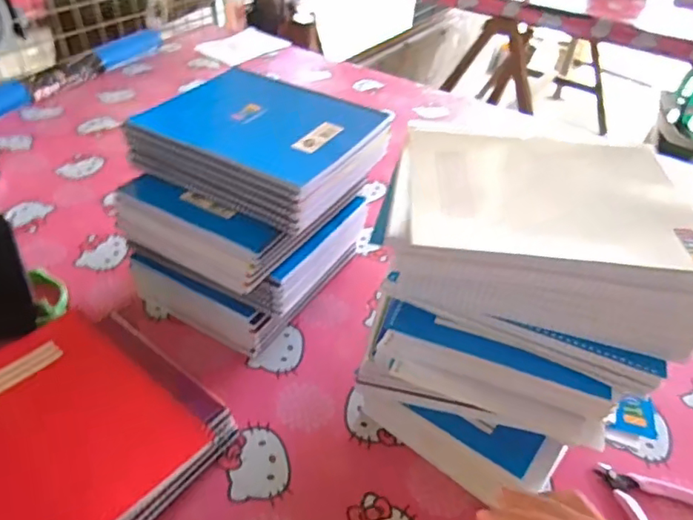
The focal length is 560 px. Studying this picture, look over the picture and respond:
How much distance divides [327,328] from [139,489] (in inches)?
11.57

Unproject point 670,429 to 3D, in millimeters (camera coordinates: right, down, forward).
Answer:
(374, 195, 637)

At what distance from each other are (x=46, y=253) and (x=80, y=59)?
2.128 feet

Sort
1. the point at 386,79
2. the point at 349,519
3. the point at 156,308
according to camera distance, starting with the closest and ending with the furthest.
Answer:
the point at 349,519 < the point at 156,308 < the point at 386,79

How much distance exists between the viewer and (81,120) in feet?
3.742

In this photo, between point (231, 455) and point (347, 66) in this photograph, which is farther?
point (347, 66)

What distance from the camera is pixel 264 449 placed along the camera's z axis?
1.944 feet

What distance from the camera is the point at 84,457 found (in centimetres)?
52.6

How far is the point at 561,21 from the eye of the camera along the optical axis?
1.880m

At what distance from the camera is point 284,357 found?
0.692m

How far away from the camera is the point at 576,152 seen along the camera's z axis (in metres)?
0.549

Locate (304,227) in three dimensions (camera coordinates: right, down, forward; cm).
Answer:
(-4.6, -3.6, 61.7)

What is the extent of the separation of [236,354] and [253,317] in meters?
0.060

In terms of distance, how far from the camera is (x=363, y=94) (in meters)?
1.306

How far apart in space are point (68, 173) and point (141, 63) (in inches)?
19.36

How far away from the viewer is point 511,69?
213.7cm

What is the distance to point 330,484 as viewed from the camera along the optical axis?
570mm

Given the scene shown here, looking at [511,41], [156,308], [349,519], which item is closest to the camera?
[349,519]

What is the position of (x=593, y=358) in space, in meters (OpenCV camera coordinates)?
(0.210, 0.084, 0.472)

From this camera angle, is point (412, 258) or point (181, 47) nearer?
point (412, 258)

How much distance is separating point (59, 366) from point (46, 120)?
29.50 inches

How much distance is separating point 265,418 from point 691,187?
863 mm

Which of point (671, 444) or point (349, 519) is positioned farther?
point (671, 444)
